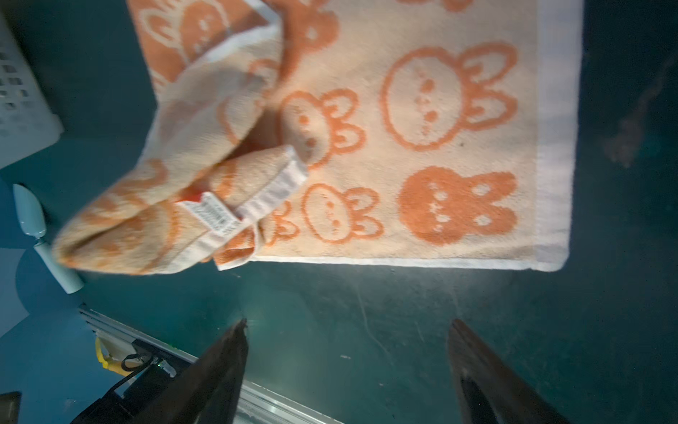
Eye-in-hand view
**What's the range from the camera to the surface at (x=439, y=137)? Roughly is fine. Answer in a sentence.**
Seen from the camera, the surface at (x=439, y=137) lies at a depth of 0.13 metres.

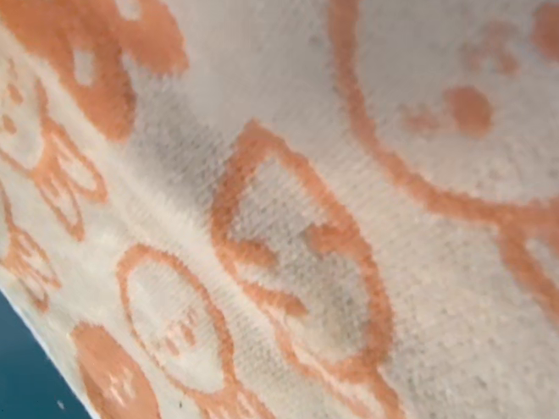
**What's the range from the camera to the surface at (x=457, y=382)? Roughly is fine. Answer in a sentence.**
Seen from the camera, the surface at (x=457, y=382) lies at a depth of 0.10 metres.

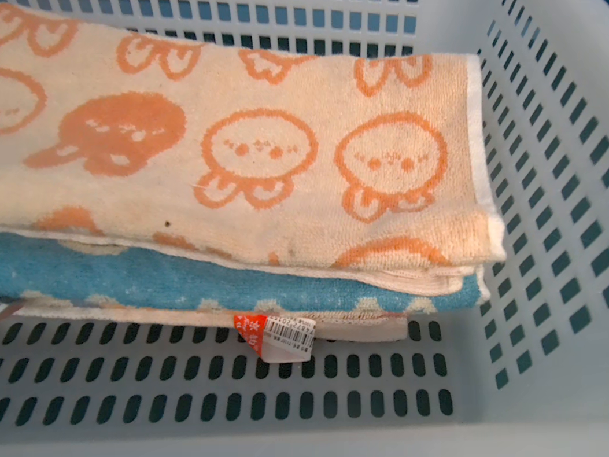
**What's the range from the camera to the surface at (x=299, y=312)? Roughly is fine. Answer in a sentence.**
Seen from the camera, the surface at (x=299, y=312) lies at a depth of 0.14 metres.

